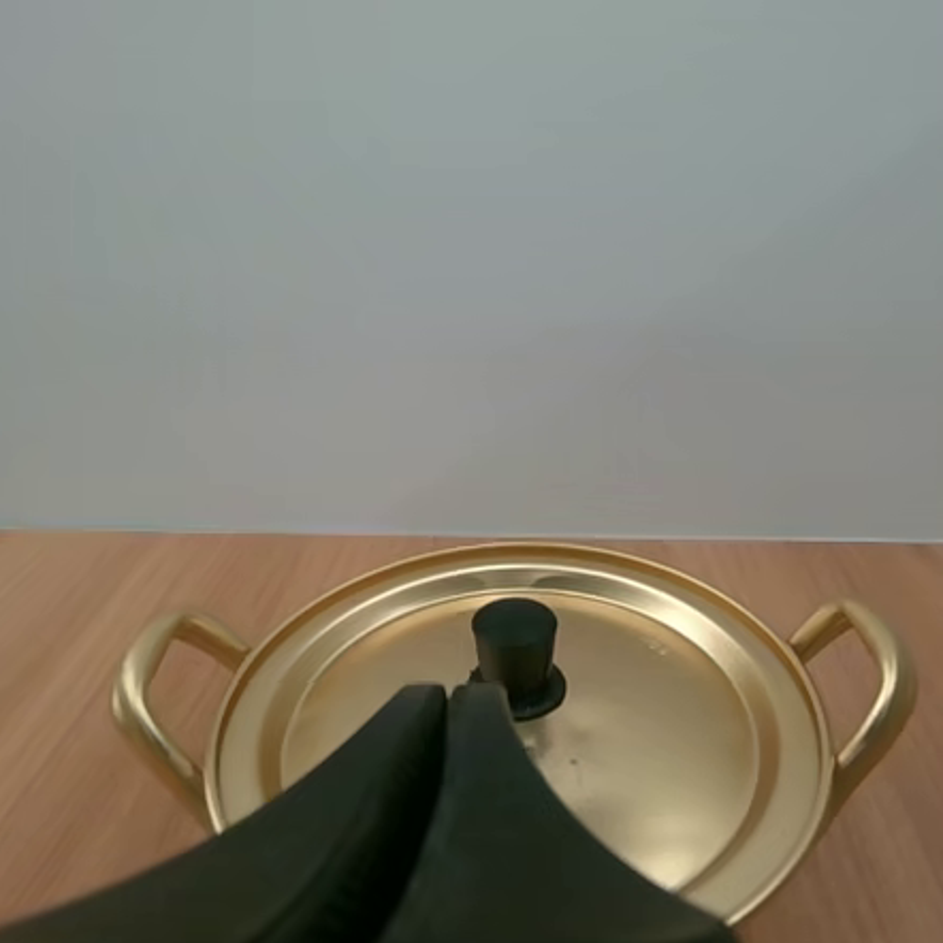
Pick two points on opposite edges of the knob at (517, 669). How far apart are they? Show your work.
Actual size ≈ 3.3 cm
Endpoints: (508, 598), (525, 720)
Size in pixels = √((525 − 508)² + (720 − 598)²) = 123 px
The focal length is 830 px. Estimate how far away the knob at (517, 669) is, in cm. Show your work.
Distance = focal length × actual size ÷ size in pixels = 830 × 3.3 ÷ 123 = 22.3 cm
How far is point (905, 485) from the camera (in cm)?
43.0
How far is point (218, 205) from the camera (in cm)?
35.8
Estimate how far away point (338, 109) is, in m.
0.34
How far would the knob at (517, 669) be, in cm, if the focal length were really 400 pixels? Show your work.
Distance = focal length × actual size ÷ size in pixels = 400 × 3.3 ÷ 123 = 10.7 cm
